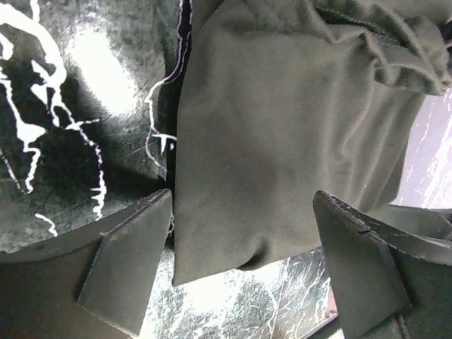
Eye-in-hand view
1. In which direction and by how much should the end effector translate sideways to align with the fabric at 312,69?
Right 3.7 cm.
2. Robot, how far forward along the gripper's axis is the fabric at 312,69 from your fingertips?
5.1 cm.
